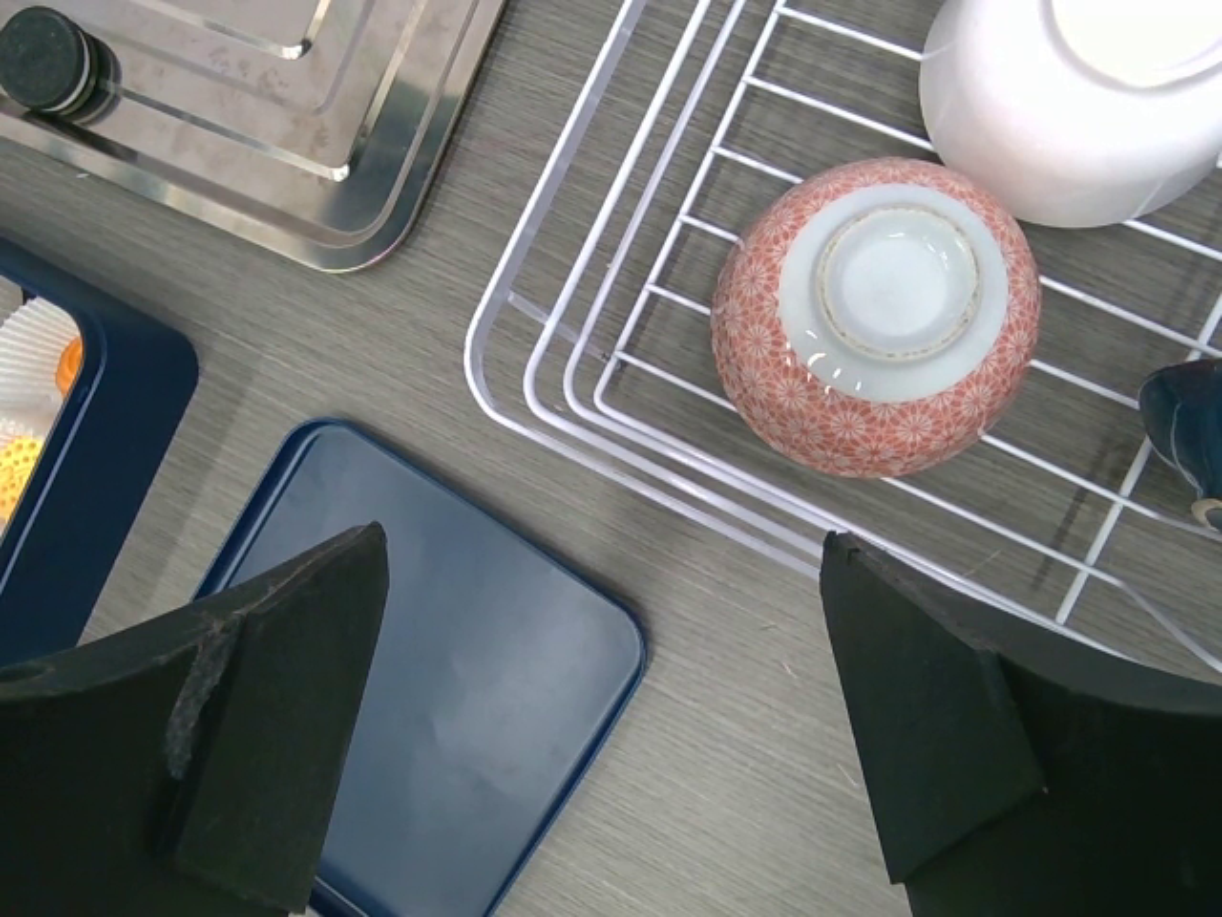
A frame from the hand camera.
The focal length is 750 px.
> Drag the red patterned bowl at (875, 304) horizontally toward the nearest side edge of the frame. Which of its sides is at the front, right or left?
right
> Could the gripper sweep through the whole left half of the photo and hit the red patterned bowl at (875, 304)?
no
